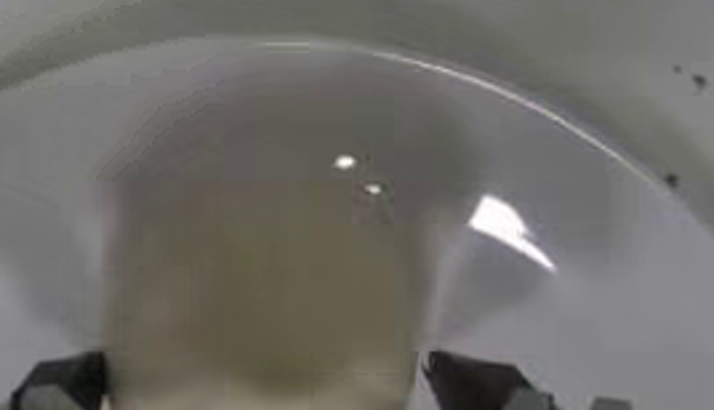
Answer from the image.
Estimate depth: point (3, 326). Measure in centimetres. It's about 21.5cm away.
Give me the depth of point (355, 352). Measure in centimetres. I'd say 24.6cm.
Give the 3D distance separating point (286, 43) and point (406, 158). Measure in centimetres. Approximately 4.3cm.
